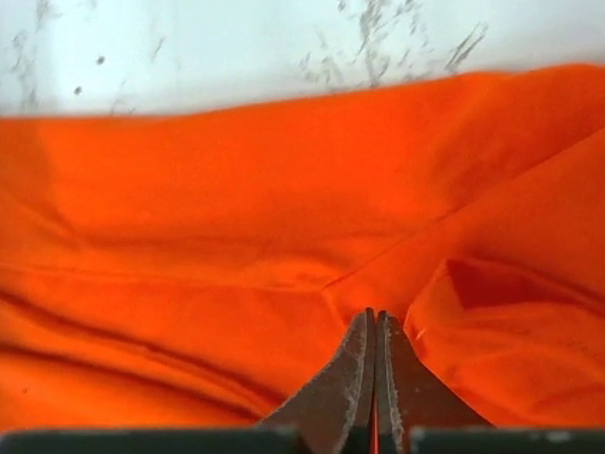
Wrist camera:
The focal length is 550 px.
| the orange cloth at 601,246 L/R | right |
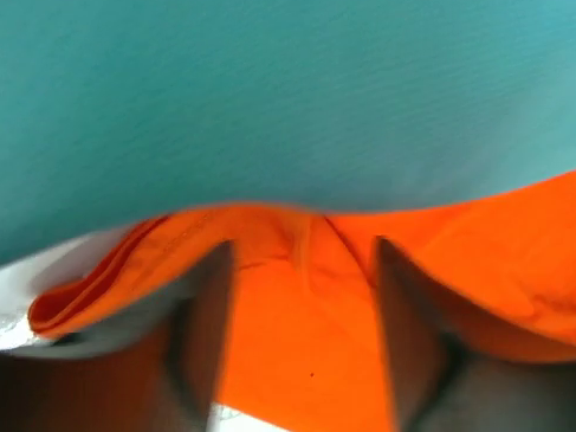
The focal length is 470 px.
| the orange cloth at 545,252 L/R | right |
